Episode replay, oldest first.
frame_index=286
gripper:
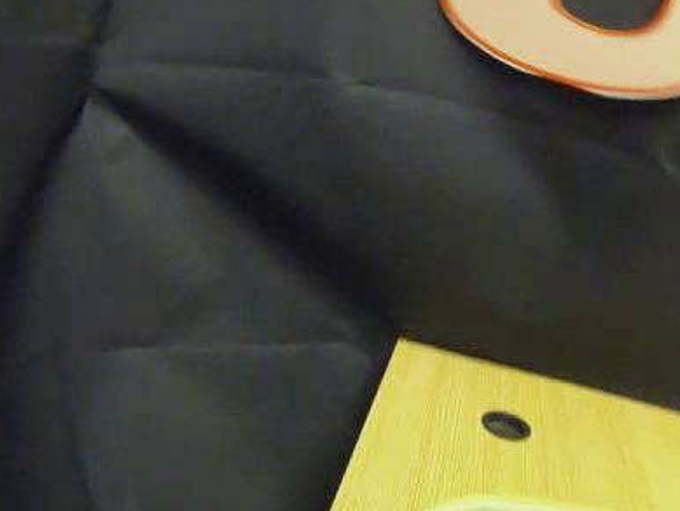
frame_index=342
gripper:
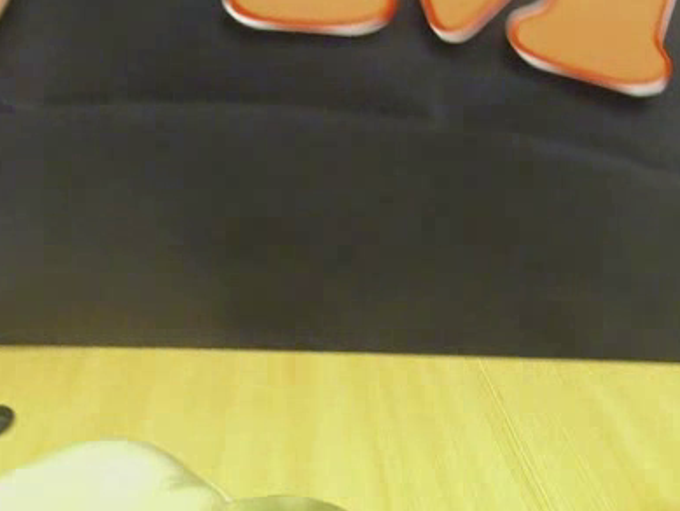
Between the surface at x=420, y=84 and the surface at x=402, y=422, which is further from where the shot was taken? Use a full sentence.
Of the two, the surface at x=402, y=422 and the surface at x=420, y=84, the farther is the surface at x=402, y=422.

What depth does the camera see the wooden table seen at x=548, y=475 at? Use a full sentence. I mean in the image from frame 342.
Seen from the camera, the wooden table seen at x=548, y=475 lies at a depth of 49.9 centimeters.

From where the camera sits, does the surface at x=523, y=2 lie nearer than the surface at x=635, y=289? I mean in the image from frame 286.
Yep.

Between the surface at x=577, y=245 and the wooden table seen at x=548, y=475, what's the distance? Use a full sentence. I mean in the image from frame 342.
The vector from the surface at x=577, y=245 to the wooden table seen at x=548, y=475 has a length of 28.2 centimeters.

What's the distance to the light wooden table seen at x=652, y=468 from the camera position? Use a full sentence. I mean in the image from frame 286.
In camera coordinates, the light wooden table seen at x=652, y=468 has a depth of 54.4 centimeters.

